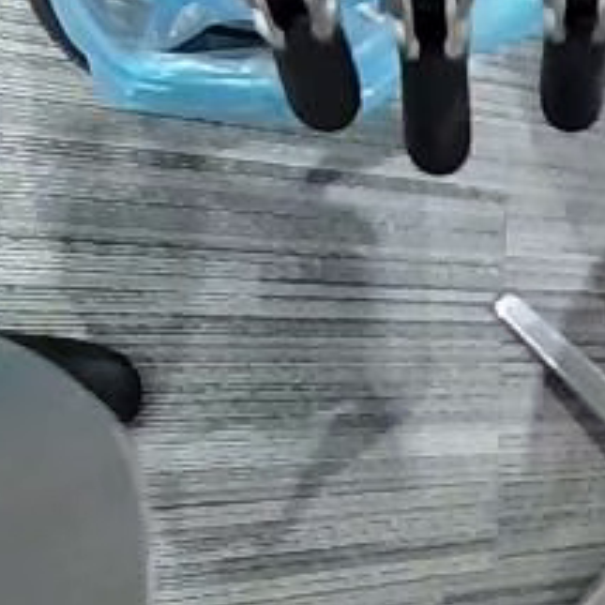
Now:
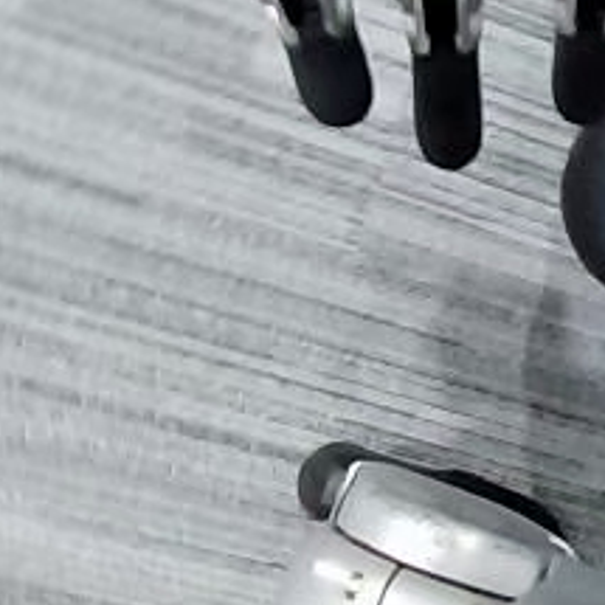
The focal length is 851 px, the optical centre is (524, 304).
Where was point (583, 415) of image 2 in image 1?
[123, 243]
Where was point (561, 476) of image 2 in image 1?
[118, 310]
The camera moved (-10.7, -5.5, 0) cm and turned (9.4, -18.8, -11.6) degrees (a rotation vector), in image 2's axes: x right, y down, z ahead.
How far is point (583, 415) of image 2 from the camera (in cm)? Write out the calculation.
In image 1: (123, 243)
Lens distortion: small
With the camera's turn undone = (123, 243) rotated by (-9.4, 18.8, 11.6) degrees = (432, 337)
Parallax in x = 432 − 583 = -151 px
Pixels from centre = 432 − 524 = -92 px
Depth = (focal length × move right − pixels from centre × move ahead) ÷ parallax = (851 × (-10.7) − (-92) × 0) ÷ (-151) = (-9105.7 − 0) ÷ (-151) = -9105.7 ÷ (-151) = 60.3 cm
